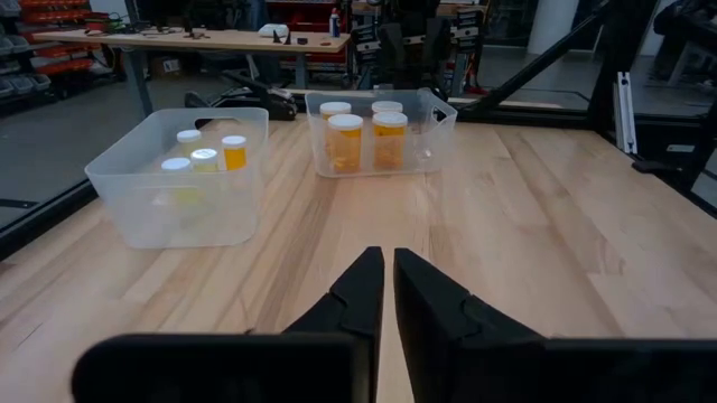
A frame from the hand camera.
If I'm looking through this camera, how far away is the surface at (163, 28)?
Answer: The camera is 254.3 cm from the surface at (163, 28).
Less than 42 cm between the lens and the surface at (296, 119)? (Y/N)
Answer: N
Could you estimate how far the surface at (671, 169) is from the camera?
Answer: I'd estimate 54.9 cm.
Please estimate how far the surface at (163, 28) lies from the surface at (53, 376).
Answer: Roughly 293.6 cm in a straight line.
